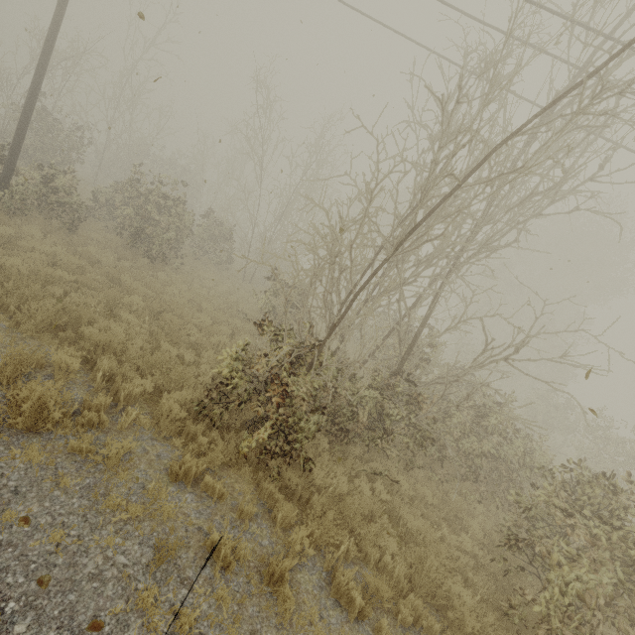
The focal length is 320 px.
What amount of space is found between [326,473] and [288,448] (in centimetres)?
176

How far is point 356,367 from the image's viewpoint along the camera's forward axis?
519cm

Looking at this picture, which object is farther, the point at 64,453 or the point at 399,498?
the point at 399,498

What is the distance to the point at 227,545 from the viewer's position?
4.12 meters

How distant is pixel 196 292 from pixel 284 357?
8369 mm

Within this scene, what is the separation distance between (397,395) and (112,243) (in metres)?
12.5

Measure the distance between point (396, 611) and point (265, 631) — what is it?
7.06 feet

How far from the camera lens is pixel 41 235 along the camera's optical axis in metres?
10.2

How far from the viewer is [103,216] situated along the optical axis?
17438mm

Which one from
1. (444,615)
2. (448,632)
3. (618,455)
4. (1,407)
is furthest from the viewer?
(618,455)

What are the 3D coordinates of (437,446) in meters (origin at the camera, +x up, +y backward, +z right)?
(-3.82, -9.38, 3.53)

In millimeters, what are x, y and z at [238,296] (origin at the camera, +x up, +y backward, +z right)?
(1066, -15867, -3942)

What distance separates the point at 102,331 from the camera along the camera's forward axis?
702 cm

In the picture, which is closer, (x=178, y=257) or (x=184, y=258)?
(x=178, y=257)

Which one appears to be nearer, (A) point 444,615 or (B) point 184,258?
(A) point 444,615

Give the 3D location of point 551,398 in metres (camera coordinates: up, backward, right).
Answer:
(-4.79, -18.81, 13.84)

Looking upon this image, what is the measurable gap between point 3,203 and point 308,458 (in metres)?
14.0

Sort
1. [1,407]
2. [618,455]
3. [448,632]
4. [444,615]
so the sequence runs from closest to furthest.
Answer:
[1,407], [448,632], [444,615], [618,455]

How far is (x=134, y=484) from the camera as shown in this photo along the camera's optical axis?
4.57 m

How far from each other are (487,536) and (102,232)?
1779 centimetres

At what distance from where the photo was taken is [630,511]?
5.68 m

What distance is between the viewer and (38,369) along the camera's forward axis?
563cm

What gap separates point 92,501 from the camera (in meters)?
4.09
